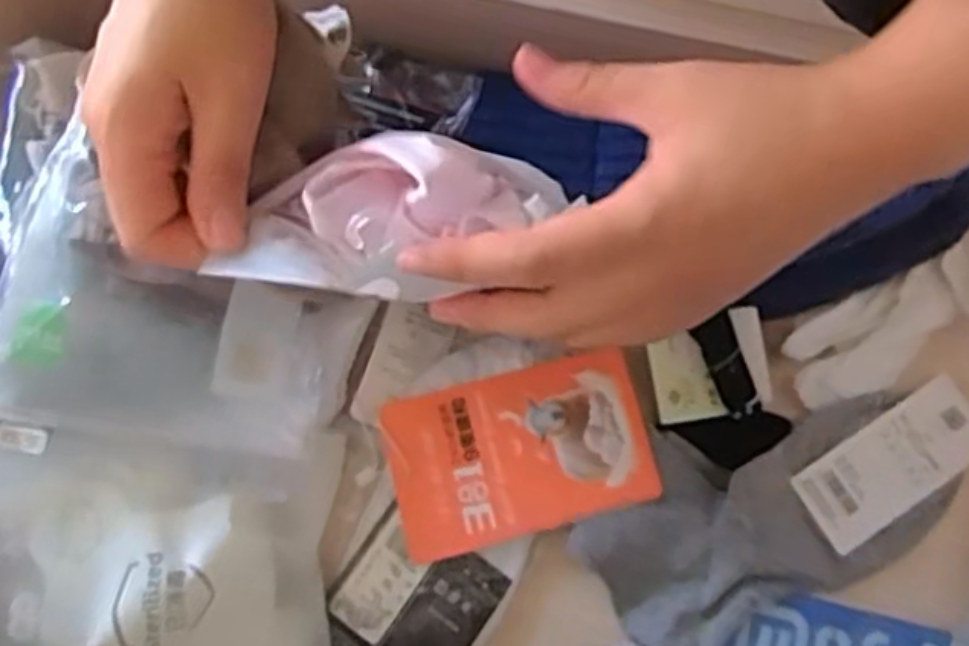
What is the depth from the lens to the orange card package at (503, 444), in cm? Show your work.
Edges: (392, 487), (646, 422)
Real size across the view ≈ 13.4 cm
Size in pixels = √((646 - 392)² + (487 - 422)²) = 262 px
Focal length ≈ 940 px
Distance = focal length × real size / size in pixels = 940 × 13.4 / 262 = 48.1 cm
